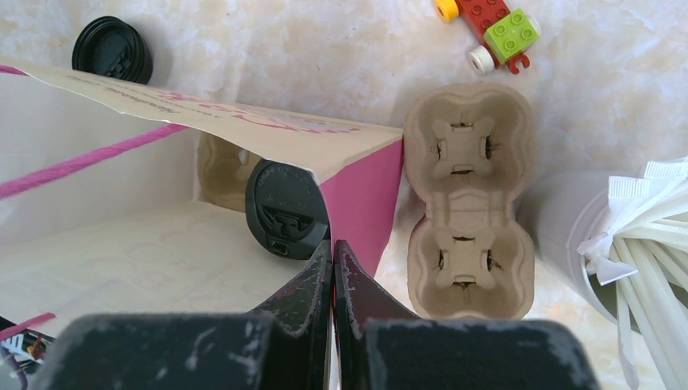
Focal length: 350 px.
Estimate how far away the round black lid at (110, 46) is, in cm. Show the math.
Real span ≈ 9.2 cm
Edges: (77, 39), (150, 55)
Apparent span = √((150 - 77)² + (55 - 39)²) = 75 px
Depth = focal length · real span / apparent span = 350 · 9.2 / 75 = 42.9 cm
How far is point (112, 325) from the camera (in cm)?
3.3
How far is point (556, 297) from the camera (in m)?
0.360
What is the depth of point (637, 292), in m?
0.220
